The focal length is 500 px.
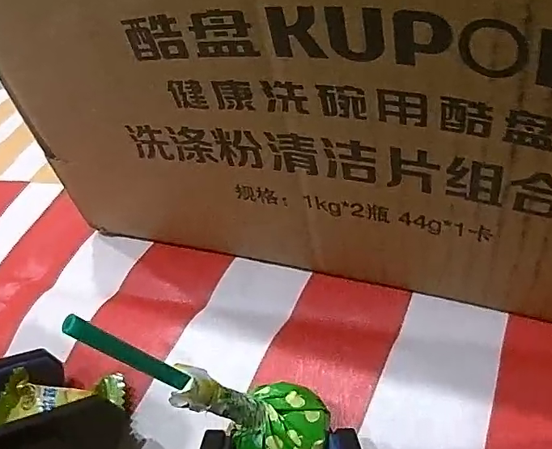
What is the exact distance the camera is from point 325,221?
14.2 cm

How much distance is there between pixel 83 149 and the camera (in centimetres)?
15.9

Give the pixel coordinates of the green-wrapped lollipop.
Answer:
[282,430]

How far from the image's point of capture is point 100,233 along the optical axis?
20.6cm

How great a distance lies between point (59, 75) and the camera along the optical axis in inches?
5.25

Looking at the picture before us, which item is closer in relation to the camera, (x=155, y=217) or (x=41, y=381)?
(x=41, y=381)

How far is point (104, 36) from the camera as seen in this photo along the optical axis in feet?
0.380

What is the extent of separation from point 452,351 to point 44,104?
148mm

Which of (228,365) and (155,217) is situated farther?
(155,217)

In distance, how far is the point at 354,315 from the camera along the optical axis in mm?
152

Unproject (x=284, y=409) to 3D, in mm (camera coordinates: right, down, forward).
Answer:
(2, 45, 117)

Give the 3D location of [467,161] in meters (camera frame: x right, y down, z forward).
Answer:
(0.042, -0.015, 0.105)

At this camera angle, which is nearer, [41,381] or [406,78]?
[406,78]

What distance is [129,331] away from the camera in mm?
166

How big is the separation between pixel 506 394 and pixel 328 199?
0.242 ft

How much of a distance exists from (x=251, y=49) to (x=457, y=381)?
10.3cm

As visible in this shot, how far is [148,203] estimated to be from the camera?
0.171m

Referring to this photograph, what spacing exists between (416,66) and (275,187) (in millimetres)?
57
